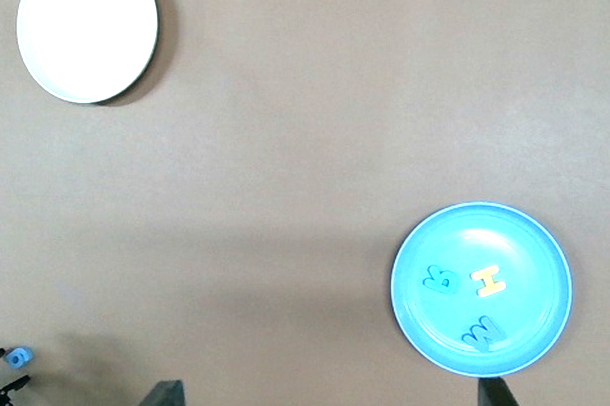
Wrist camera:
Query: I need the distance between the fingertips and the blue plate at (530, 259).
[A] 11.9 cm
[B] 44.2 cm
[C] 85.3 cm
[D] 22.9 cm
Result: [B] 44.2 cm
